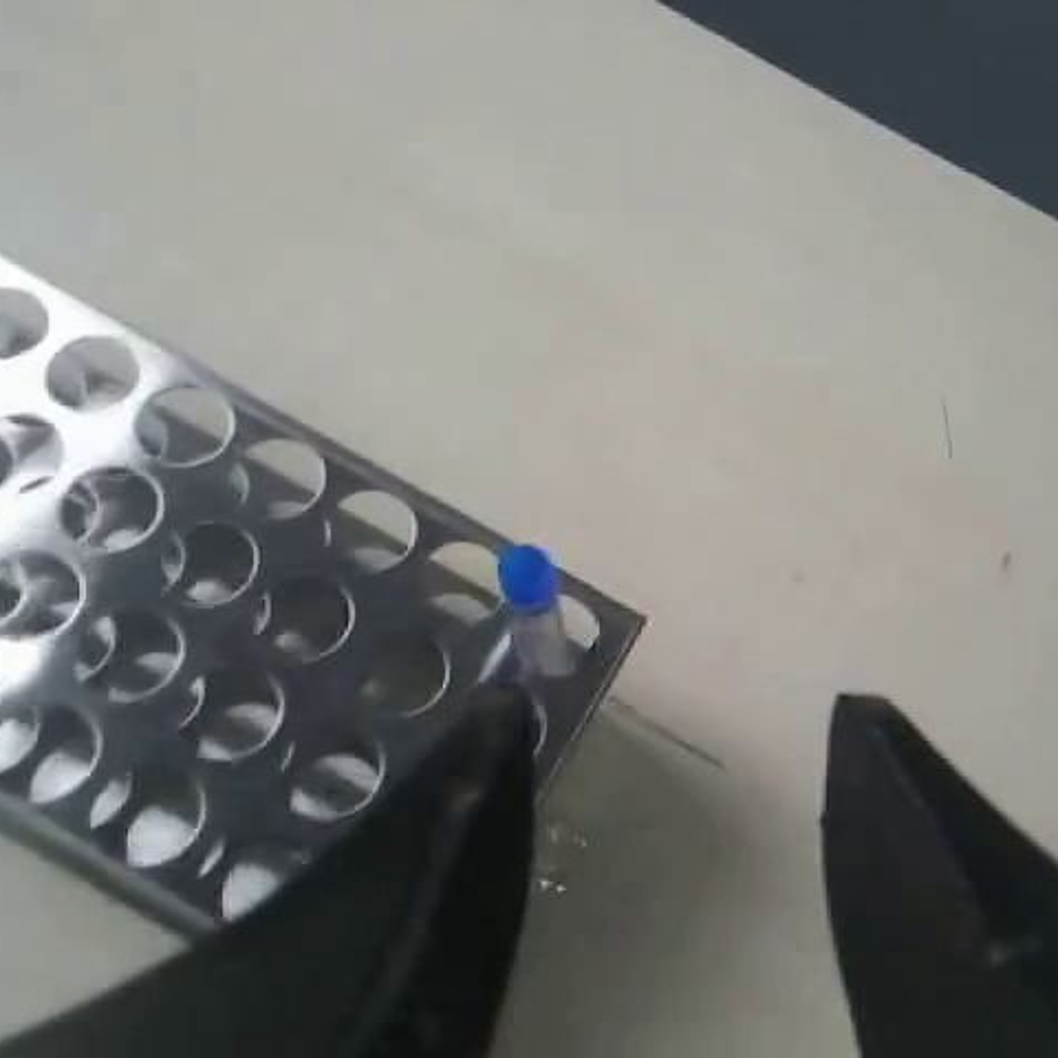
### How wide must the gripper open to fit around the blue cap?
about 13 mm

### From the camera, how far is the blue cap?
about 233 mm

